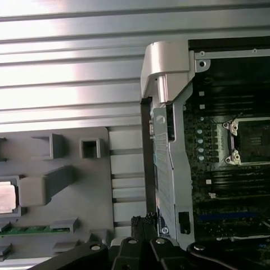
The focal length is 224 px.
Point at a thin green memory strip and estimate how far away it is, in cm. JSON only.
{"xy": [29, 230], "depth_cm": 34.4}
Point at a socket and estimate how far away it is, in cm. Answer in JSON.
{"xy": [256, 141], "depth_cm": 35.2}
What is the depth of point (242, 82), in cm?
34.5
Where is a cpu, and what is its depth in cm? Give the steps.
Location: (2, 198)
Endpoints: (2, 182), (2, 213)
Size in pixels = 213 - 182 = 31 px
Physical size ~ 5.0 cm
Depth = focal length * physical size / size in pixels = 224 * 5.0 / 31 = 36.1 cm
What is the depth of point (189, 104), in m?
0.35
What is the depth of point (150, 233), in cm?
13.4
